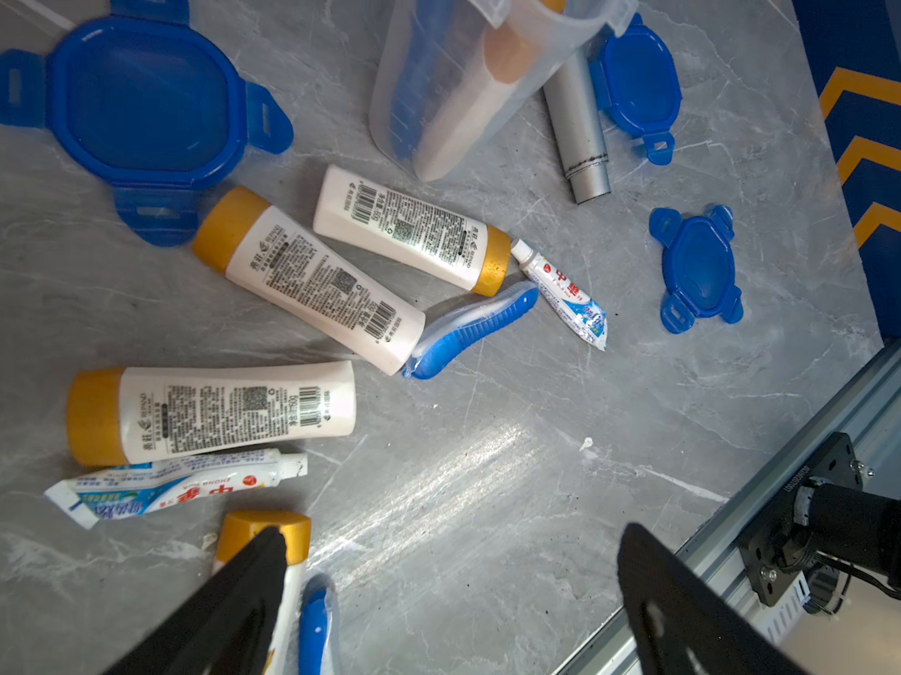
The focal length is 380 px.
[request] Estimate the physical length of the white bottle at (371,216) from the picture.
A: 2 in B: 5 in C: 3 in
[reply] B
